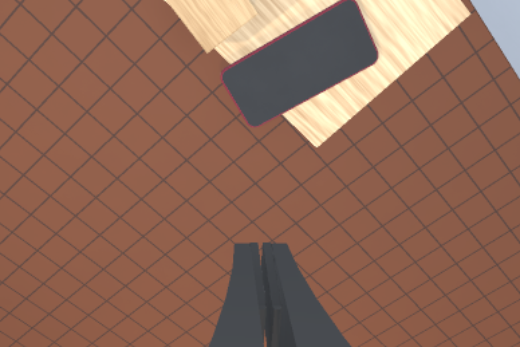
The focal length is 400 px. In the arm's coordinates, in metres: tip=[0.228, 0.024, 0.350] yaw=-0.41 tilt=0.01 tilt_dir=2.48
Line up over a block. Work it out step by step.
Block: at (212, 4)
Where the gripper would land: (233, 41)
Offset right in the image ~ -0.021 m
Offset up in the image ~ 0.040 m
Image right, in the arm's axes = (cos(yaw), sin(yaw)) = (cos(-0.41), sin(-0.41)) = (0.917, -0.399)
Image up, in the arm's axes = (-sin(yaw), cos(yaw)) = (0.399, 0.917)
Move = offset right * image right + offset up * image up = -0.021 * (0.917, -0.399) + 0.040 * (0.399, 0.917) = (-0.003, 0.045) m
Target = tip + move = (0.228, 0.024) + (-0.003, 0.045) = (0.225, 0.069) m
Distance to move = sqrt((-0.003)**2 + 0.045**2) = 0.045 m
Lined up already (within 0.02 m)? 0.045 >= 0.02, so no
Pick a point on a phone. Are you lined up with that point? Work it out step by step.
Phone: at (300, 63)
Where the gripper would land: (233, 41)
Offset right in the image ~ 0.070 m
Offset up in the image ~ -0.021 m
Image right, in the arm's axes = (cos(yaw), sin(yaw)) = (cos(-0.41), sin(-0.41)) = (0.917, -0.399)
Image up, in the arm's axes = (-sin(yaw), cos(yaw)) = (0.399, 0.917)
Move = offset right * image right + offset up * image up = 0.070 * (0.917, -0.399) + (-0.021) * (0.399, 0.917) = (0.056, -0.047) m
Target = tip + move = (0.228, 0.024) + (0.056, -0.047) = (0.284, -0.023) m
Distance to move = sqrt(0.056**2 + (-0.047)**2) = 0.073 m
Lined up (within 0.02 m)? 0.073 >= 0.02, so no
